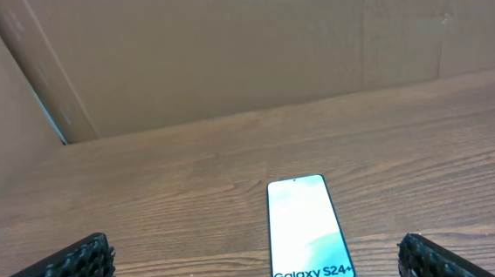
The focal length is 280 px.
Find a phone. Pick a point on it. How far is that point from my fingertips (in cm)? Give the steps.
Where the fingertips would meet: at (246, 249), depth ≈ 9.5 cm
Phone: at (312, 265), depth ≈ 25.7 cm
Forward = object depth - fingertip depth = 25.7 - 9.5 = 16.2 cm
Right of the fingertips ≈ 5.8 cm
Down from the fingertips ≈ 7.2 cm
Distance = √(forward² + right² + down²) = √(16.2² + 5.8² + 7.2²) = 18.7 cm
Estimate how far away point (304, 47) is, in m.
0.556
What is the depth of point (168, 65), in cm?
59.9
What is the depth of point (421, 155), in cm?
36.9
